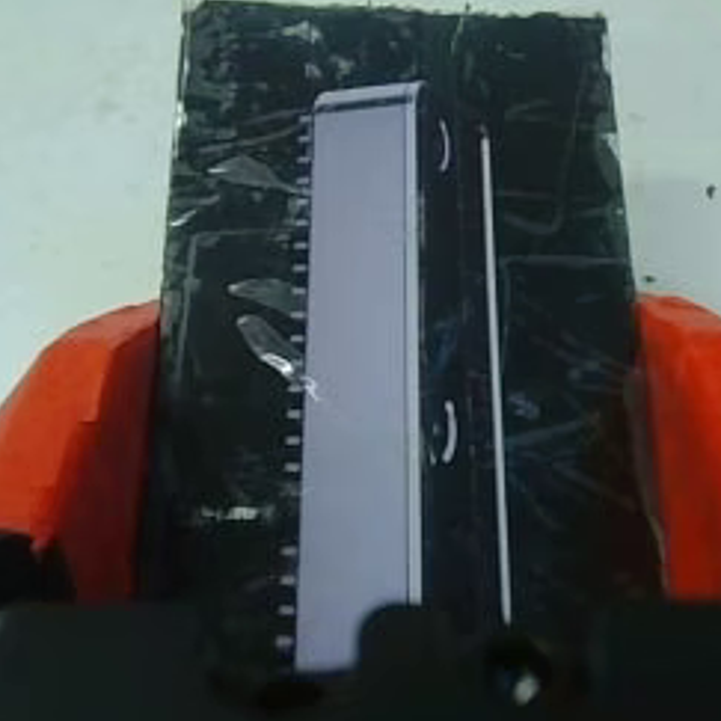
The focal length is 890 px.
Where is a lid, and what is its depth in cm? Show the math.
Pixel: (402, 333)
Opposite edges: (162, 336), (637, 356)
Apparent size = sqrt((637 - 162)^2 + (356 - 336)^2) = 475 px
Actual size: about 5.9 cm
Depth = focal length * actual size / apparent size = 890 * 5.9 / 475 = 11.1 cm
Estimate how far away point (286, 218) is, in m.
0.116
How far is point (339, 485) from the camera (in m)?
0.103
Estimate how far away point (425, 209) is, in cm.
11.6
